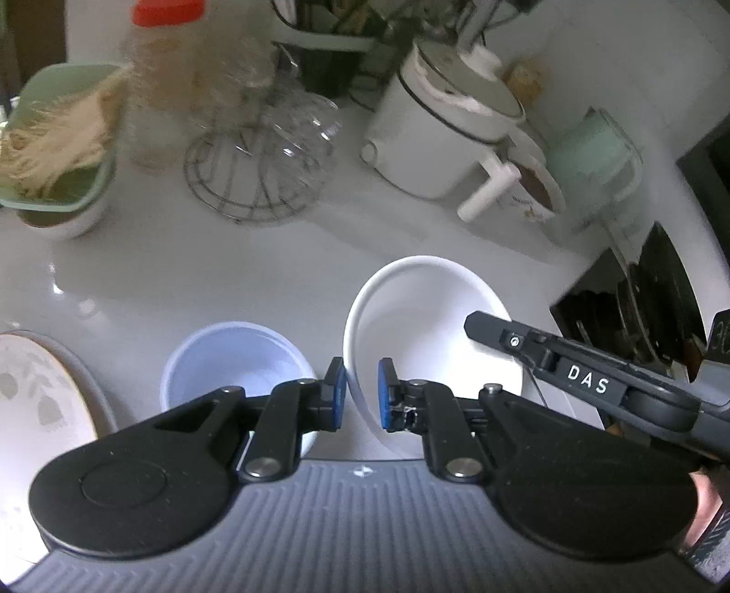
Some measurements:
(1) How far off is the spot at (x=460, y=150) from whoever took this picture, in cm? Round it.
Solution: 39 cm
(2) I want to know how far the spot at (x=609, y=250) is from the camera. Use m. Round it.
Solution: 0.72 m
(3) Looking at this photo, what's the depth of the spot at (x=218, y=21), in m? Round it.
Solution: 0.29 m
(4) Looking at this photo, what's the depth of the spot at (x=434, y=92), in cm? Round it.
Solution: 34 cm
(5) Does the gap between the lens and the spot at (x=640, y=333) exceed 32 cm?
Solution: yes
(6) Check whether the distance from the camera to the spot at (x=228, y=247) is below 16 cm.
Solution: no
